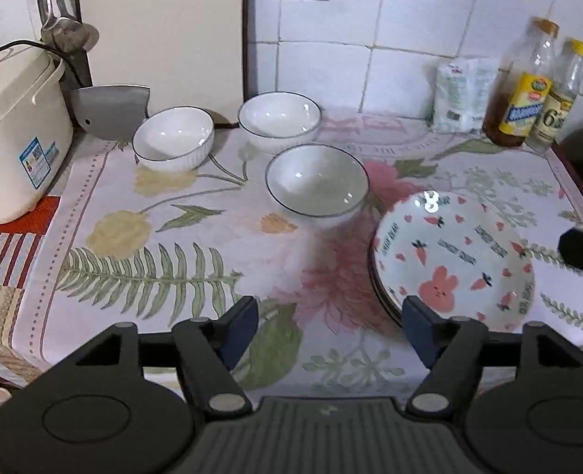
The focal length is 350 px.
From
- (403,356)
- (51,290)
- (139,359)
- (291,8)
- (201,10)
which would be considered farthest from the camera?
(291,8)

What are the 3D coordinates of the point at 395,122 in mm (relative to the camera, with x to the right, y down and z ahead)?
(183, -203, 572)

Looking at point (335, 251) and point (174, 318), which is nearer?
point (174, 318)

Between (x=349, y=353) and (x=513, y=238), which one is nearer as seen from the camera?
(x=349, y=353)

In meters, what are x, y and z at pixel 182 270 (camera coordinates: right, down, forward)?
(-0.128, 0.039, 0.389)

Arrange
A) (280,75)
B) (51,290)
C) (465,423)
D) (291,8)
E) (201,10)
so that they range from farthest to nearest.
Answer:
(280,75) > (291,8) > (201,10) > (51,290) > (465,423)

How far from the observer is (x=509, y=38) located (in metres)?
0.433

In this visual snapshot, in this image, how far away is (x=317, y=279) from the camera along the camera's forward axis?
386 mm

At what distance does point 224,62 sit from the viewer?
461 mm

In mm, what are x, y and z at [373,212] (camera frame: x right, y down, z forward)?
(107, -31, 443)

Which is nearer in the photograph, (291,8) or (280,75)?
(291,8)

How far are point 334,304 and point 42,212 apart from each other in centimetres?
44.9

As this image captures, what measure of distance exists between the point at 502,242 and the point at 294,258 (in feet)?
0.849

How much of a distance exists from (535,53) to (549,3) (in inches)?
4.10

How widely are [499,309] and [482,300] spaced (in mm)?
24

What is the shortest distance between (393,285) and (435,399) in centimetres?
29.4

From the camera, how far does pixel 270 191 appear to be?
0.383 m

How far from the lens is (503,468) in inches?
1.50

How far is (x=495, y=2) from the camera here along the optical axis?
0.384m

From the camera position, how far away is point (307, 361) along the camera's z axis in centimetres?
33.0

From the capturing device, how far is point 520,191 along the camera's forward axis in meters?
0.483

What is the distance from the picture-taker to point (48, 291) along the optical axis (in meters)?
0.360

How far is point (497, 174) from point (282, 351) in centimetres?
44.8
